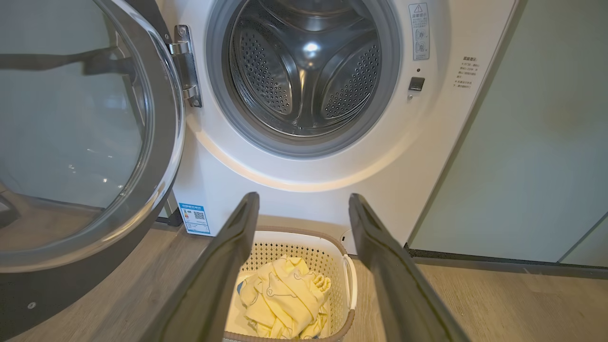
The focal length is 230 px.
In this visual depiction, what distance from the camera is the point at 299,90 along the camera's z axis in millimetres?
418

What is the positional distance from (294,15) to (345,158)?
0.900 feet

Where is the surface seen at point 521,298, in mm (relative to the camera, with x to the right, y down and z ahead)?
(585, 348, 591)

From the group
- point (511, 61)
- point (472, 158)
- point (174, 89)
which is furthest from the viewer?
point (472, 158)

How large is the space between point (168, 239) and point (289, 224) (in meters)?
0.385

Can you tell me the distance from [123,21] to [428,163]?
50.0cm

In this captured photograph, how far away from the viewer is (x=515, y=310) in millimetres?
561

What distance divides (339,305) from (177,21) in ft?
1.891

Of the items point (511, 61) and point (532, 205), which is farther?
point (532, 205)

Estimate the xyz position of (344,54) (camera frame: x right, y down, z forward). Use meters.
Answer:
(0.066, -0.182, 0.373)

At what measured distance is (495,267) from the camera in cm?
65.6

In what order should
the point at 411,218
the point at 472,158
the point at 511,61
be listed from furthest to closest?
the point at 411,218, the point at 472,158, the point at 511,61

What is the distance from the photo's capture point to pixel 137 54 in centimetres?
25.1

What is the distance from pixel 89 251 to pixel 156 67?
20.6cm

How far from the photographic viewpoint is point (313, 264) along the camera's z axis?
0.547m

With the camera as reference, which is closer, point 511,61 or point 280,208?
point 511,61

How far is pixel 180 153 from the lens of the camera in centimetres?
31.6

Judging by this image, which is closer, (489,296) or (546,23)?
(546,23)

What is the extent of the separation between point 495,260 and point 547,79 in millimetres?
485

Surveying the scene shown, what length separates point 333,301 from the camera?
475mm

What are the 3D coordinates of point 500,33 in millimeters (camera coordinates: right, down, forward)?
(283, -193, 318)

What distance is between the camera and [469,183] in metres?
0.470

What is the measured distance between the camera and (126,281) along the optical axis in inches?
22.89
